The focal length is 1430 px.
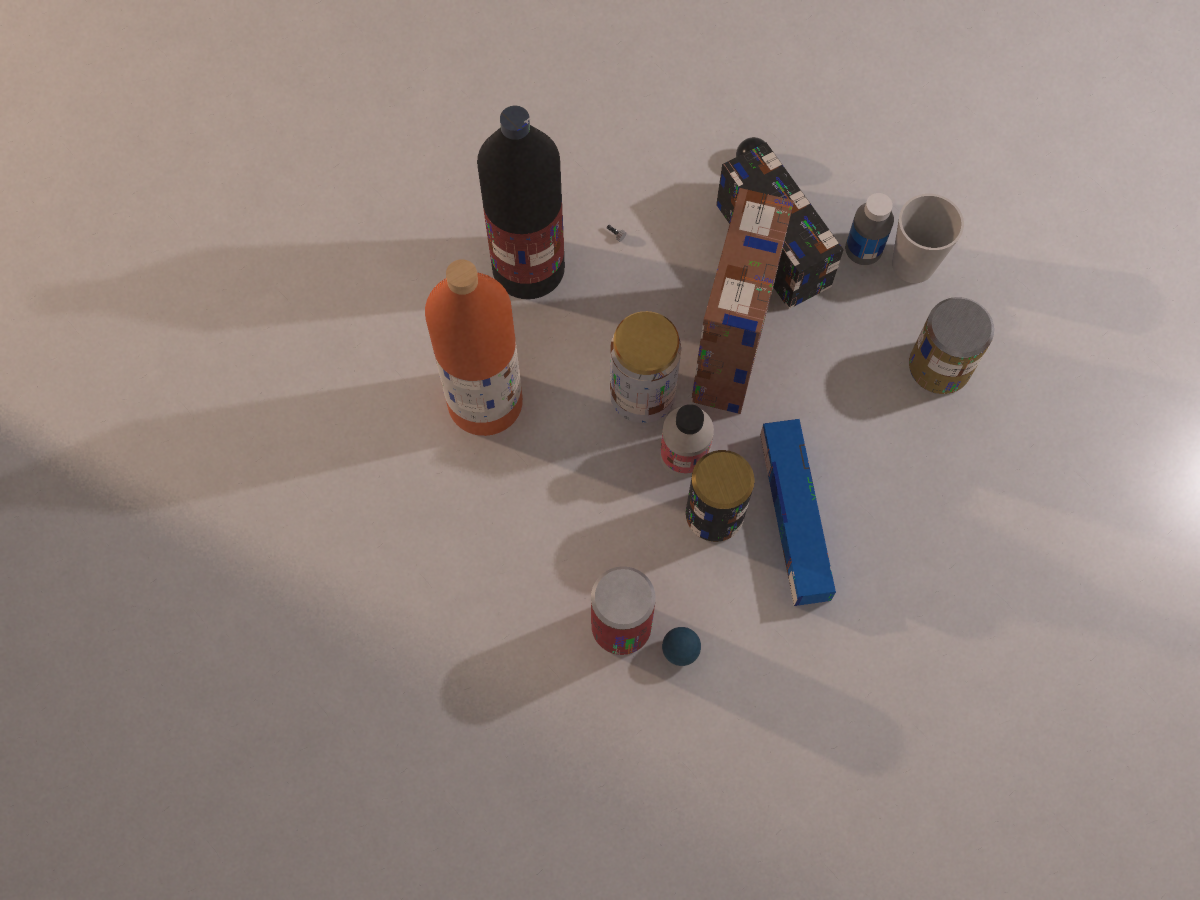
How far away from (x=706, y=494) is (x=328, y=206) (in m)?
0.62

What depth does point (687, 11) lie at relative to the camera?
187.2cm

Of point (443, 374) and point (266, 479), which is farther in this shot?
point (266, 479)

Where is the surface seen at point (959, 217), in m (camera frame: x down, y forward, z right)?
(-0.267, 1.648, 0.413)

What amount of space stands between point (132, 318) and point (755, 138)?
78.2 centimetres

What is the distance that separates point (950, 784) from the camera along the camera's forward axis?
151.2 centimetres

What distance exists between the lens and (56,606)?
1.58 meters

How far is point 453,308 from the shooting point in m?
1.41

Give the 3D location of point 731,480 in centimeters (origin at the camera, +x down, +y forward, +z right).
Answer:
(3.2, 150.6, 13.8)

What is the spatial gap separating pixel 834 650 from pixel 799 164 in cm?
61.6

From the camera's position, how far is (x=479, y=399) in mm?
1556

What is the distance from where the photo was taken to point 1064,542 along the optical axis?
1.61 meters

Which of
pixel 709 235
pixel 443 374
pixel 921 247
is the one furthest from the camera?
pixel 709 235

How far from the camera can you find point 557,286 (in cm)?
172.5

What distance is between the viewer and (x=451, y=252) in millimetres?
1742

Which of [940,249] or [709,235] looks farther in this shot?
[709,235]

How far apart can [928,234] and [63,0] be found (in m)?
1.15
